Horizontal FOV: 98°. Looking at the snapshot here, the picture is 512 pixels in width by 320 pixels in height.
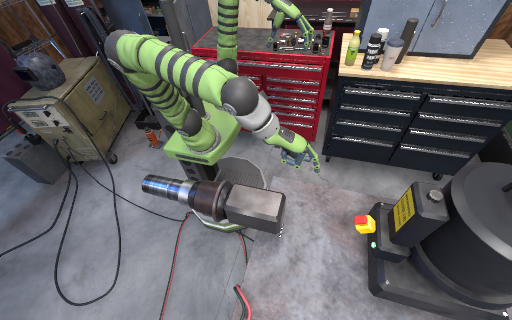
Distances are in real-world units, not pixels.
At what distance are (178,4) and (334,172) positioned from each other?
196.9 centimetres

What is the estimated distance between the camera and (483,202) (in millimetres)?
485

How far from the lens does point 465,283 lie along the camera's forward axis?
544 millimetres

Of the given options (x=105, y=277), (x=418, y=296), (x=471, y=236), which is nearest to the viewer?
(x=471, y=236)

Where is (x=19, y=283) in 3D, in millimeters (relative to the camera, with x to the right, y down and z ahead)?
(-1741, 909, 1660)

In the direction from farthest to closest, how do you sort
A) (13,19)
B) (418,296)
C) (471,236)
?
1. (13,19)
2. (418,296)
3. (471,236)

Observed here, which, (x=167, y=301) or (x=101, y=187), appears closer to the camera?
(x=167, y=301)

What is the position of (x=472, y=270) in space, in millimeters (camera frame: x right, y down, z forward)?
(479, 245, 499)

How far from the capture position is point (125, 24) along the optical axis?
2377 mm

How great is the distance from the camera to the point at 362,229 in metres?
0.680

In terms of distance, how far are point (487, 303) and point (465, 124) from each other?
1368 mm

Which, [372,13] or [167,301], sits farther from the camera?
[167,301]

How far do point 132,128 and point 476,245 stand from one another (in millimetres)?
3036

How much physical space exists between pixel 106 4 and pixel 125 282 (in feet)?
8.505

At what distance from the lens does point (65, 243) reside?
6.024ft

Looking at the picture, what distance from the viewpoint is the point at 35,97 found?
1.820m

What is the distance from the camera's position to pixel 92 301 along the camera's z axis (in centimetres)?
153.7

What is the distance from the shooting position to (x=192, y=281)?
1.589 meters

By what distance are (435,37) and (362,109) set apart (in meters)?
0.575

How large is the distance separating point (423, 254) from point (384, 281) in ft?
0.435

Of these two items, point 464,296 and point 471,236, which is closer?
point 471,236

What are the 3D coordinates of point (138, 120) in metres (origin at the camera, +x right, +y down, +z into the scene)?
(-1.404, -0.472, 2.694)

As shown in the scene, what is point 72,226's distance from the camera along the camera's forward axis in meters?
1.931
